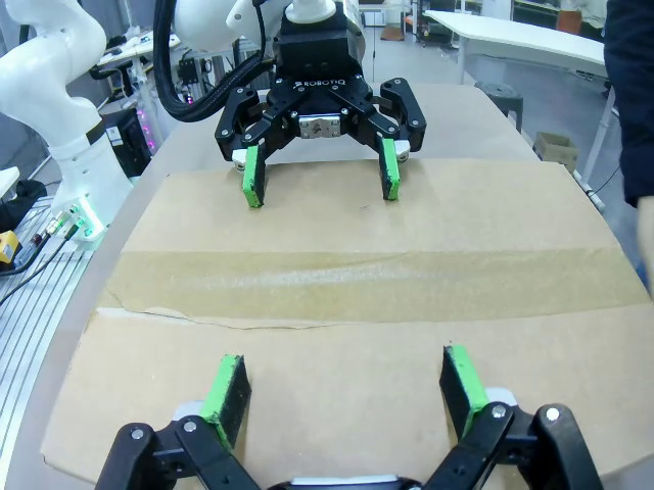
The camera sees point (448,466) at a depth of 7 cm.
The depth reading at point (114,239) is 39 cm.
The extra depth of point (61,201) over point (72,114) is 10 cm.
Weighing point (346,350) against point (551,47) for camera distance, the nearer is point (346,350).
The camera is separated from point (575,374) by 13 cm.
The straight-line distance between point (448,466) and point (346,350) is 8 cm.
